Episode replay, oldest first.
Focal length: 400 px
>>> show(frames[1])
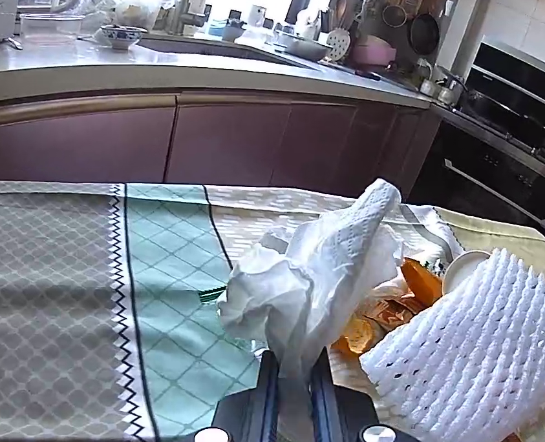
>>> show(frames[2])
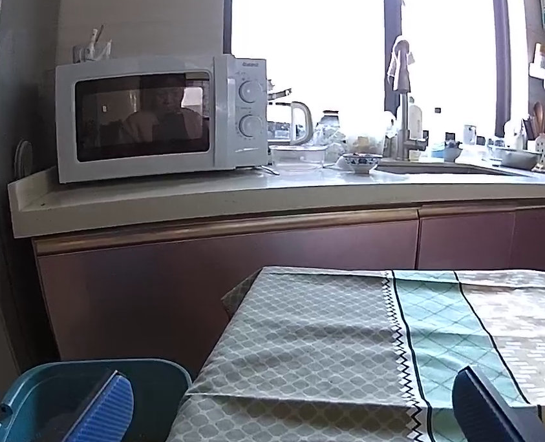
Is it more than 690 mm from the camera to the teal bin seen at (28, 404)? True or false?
False
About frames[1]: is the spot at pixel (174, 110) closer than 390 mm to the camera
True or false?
False
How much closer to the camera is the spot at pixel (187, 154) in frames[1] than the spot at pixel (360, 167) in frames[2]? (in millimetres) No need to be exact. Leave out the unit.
129
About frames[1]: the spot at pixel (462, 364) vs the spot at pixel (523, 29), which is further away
spot at pixel (523, 29)
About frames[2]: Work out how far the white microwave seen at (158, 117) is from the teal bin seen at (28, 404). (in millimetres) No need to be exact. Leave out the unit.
587
